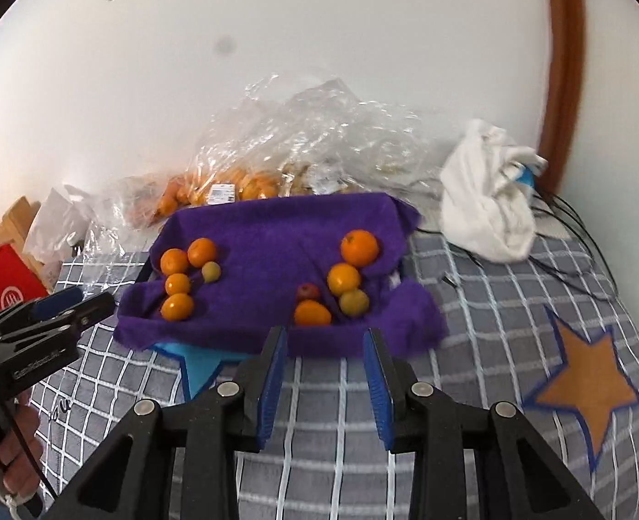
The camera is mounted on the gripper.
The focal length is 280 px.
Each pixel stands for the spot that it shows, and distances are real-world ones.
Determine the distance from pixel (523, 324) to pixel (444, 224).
15.7 cm
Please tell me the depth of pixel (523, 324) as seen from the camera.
24.0 cm
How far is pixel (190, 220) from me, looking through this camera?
40.7 cm
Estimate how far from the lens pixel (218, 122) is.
42.9 cm
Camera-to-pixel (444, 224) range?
32.9 cm
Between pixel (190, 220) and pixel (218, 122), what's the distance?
18.1 cm
